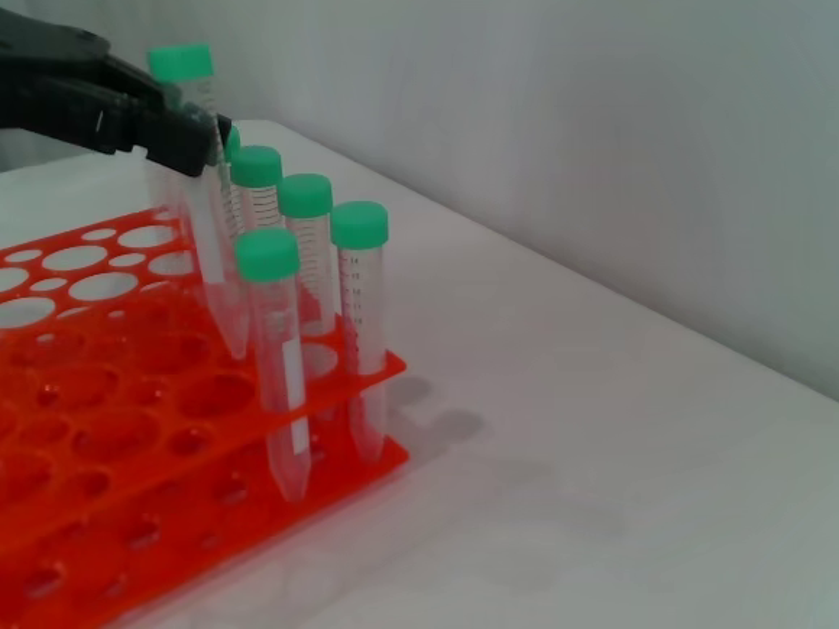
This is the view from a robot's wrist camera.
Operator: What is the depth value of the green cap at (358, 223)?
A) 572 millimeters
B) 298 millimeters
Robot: B
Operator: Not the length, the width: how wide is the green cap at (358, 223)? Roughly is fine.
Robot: 19 millimeters.
